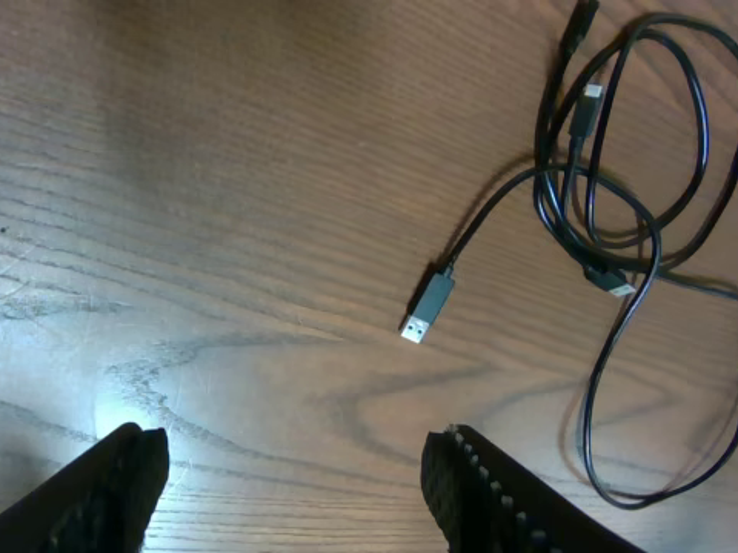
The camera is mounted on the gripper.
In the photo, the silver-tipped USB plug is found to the right of the gripper.
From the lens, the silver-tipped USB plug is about 26.8 cm away.
